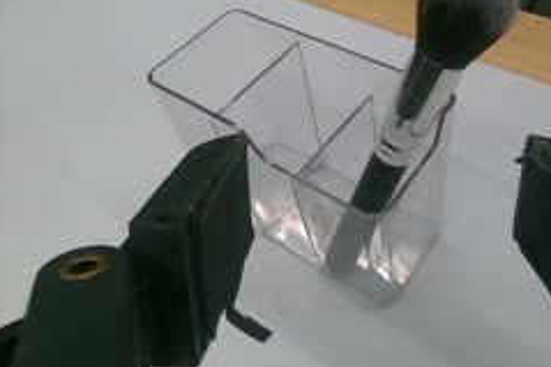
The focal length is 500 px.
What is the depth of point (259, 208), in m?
0.256
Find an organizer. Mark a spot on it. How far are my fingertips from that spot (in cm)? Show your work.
Where the fingertips would meet: at (384, 190), depth: about 11.2 cm
Organizer: at (259, 81), depth: about 22.7 cm
Forward = object depth - fingertip depth = 22.7 - 11.2 = 11.5 cm
Right of the fingertips: about -4.7 cm
Down from the fingertips: about -4.2 cm
Distance = sqrt(forward^2 + right^2 + down^2) = sqrt(11.5^2 + (-4.7)^2 + (-4.2)^2) = 13.1 cm
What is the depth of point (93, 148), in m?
0.343
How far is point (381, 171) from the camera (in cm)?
21.5
